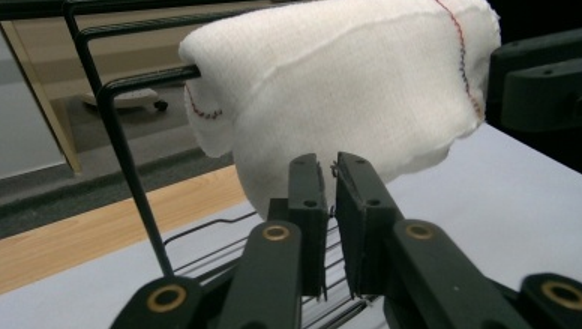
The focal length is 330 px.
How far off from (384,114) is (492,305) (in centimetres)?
9.8

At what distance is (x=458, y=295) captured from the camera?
0.05 metres

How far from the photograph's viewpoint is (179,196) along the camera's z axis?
444 mm

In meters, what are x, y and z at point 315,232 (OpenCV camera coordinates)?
(0.006, 0.015, 0.073)

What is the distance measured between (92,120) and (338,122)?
1.82 m

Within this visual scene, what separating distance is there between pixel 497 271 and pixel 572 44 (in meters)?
0.30

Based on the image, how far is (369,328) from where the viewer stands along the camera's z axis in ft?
1.00

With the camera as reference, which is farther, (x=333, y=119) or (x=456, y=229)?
(x=456, y=229)

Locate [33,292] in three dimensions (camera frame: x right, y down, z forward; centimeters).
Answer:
(-24.6, 12.2, 31.1)

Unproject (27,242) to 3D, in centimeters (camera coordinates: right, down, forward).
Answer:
(-30.3, 9.0, 37.4)

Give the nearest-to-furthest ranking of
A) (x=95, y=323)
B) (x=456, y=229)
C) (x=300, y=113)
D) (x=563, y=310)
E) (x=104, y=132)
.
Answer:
1. (x=563, y=310)
2. (x=300, y=113)
3. (x=95, y=323)
4. (x=456, y=229)
5. (x=104, y=132)

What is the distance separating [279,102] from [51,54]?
4.242 feet

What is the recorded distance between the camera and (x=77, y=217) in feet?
1.34

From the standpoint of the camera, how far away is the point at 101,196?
1.25 meters

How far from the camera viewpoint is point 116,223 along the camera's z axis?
1.319ft

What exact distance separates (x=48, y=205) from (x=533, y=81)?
1.47 m

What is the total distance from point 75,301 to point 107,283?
2.8cm

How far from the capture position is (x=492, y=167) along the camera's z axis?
1.674ft

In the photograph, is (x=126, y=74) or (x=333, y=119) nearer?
(x=333, y=119)

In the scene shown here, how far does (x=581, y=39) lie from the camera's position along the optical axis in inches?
5.42

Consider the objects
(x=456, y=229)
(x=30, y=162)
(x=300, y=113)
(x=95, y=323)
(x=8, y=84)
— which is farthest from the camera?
(x=30, y=162)

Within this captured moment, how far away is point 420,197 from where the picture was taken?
0.45 metres

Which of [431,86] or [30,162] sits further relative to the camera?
[30,162]
